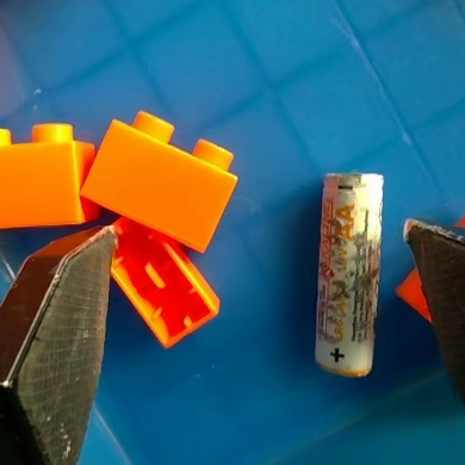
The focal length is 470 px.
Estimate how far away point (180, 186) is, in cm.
10.4
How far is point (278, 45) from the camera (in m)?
0.115
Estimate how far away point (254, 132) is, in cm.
11.7
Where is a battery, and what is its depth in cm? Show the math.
Pixel: (347, 273)
Opposite edges: (344, 376), (353, 173)
Size in pixels = √((353 − 344)² + (376 − 173)²) = 203 px
True size ≈ 4.7 cm
Distance = focal length × true size ÷ size in pixels = 470 × 4.7 ÷ 203 = 10.9 cm
